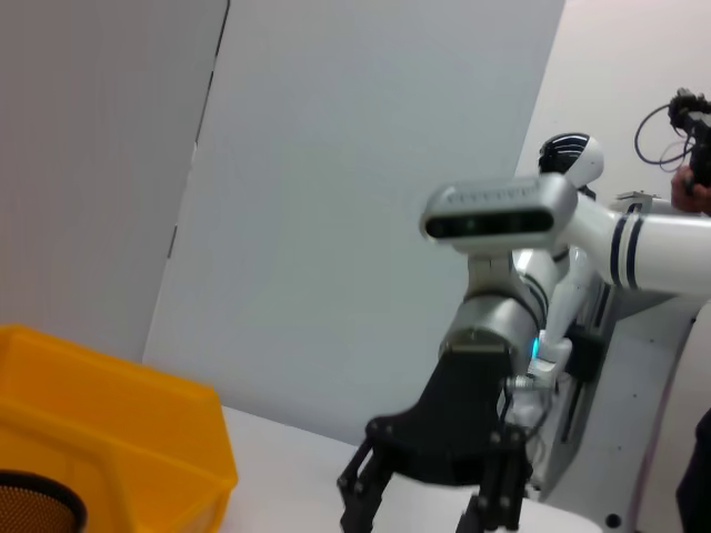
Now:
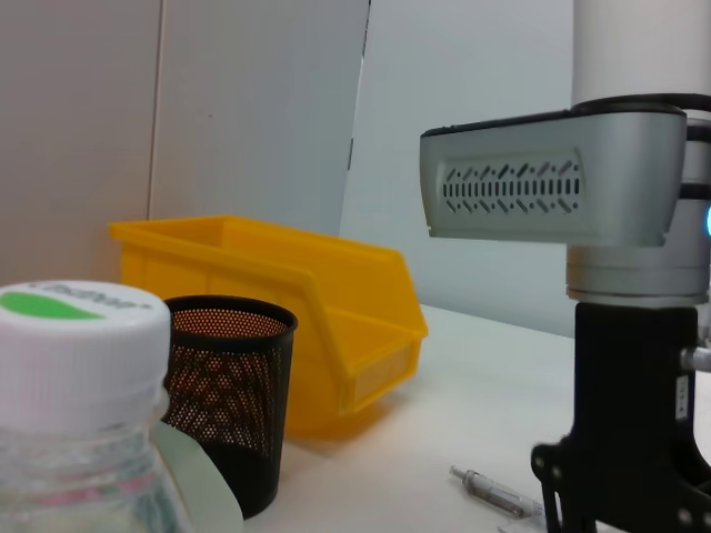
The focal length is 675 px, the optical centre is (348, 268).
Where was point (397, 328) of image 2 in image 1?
[205, 474]
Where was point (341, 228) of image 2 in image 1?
[154, 317]
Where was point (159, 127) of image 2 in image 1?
out of view
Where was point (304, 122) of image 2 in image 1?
[124, 212]
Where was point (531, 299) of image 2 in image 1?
[343, 409]
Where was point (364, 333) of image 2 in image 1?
[168, 478]
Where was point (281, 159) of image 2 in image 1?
[92, 251]
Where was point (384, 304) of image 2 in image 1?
[194, 447]
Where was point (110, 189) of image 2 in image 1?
out of view
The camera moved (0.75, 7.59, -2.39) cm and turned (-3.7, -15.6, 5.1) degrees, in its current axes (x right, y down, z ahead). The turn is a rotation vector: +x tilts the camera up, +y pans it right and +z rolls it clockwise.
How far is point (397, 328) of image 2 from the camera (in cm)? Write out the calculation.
In image 1: (205, 474)
Lens distortion: small
With the camera's turn undone = (205, 474) rotated by (3.7, 15.6, -5.1) degrees = (408, 427)
Disparity in y = 427 - 328 = 99 px
Pixels from centre = 427 - 268 = 159 px
Depth = (focal length * move down - pixels from centre * move ahead) / disparity = (675 * 7.59 - 159 * (-2.39)) / 99 = (5123.25 - (-380.01)) / 99 = 5503.26 / 99 = 55.6 cm
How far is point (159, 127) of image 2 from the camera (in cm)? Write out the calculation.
In image 1: out of view, so can't triangulate
Estimated depth ≈ 57.6 cm
